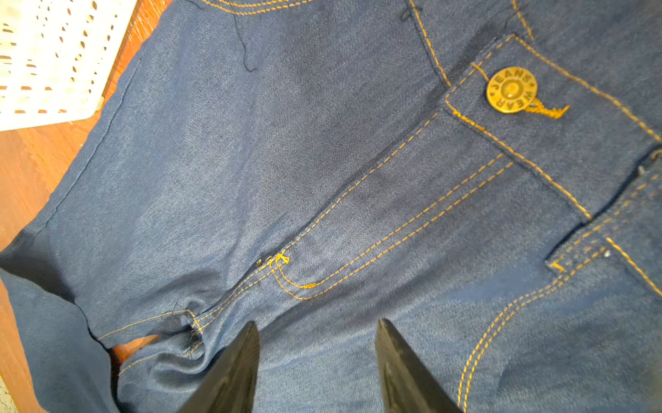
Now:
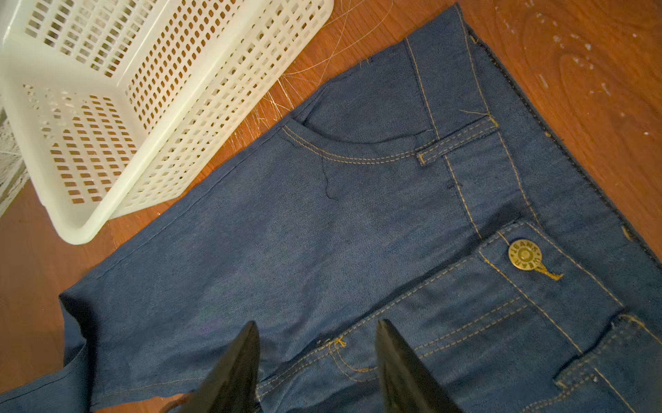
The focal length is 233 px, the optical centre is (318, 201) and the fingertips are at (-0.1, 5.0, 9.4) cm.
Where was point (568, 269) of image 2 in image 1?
[577, 97]
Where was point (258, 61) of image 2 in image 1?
out of view
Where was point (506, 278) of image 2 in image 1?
[484, 132]
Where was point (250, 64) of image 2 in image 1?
out of view
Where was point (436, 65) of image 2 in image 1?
out of view
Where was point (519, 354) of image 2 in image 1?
[497, 230]
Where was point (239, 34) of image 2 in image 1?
out of view
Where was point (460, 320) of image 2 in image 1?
[421, 203]
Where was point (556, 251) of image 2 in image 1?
[560, 75]
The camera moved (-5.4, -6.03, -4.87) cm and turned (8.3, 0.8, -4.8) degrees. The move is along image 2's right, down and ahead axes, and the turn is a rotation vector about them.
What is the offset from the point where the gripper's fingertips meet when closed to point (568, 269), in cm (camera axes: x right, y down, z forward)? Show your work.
In image 1: (577, 97)
Lens distortion: small
Corrected for the turn = (577, 97) rotated by (-8.3, -0.8, 4.8) degrees = (565, 157)
Parallax in y = 157 - 269 = -112 px
Pixels from centre = 157 - 201 = -44 px
Depth = (focal length * move down - pixels from centre * move ahead) / parallax = (233 * (-6.03) - (-44) * (-4.87)) / (-112) = (-1404.99 - 214.28) / (-112) = -1619.27 / (-112) = 14.5 cm
Right of the camera ~ 15.7 cm
Down from the camera ~ 3.9 cm
From the fingertips = (right, down, depth) - fingertips = (15.7, 3.9, 14.5) - (-0.1, 5.0, 9.4) = (15.8, -1.1, 5.1) cm
If I closed now, would that point be between the fingertips? no
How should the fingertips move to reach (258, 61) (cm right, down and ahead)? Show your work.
In image 1: out of view, so can't triangulate
Estimated depth ~ 19.3 cm
Right of the camera ~ -4.9 cm
Down from the camera ~ -10.9 cm
From the fingertips = (right, down, depth) - fingertips = (-4.9, -10.9, 19.3) - (-0.1, 5.0, 9.4) = (-4.8, -15.9, 9.9) cm
If I closed now, would that point be between the fingertips? no
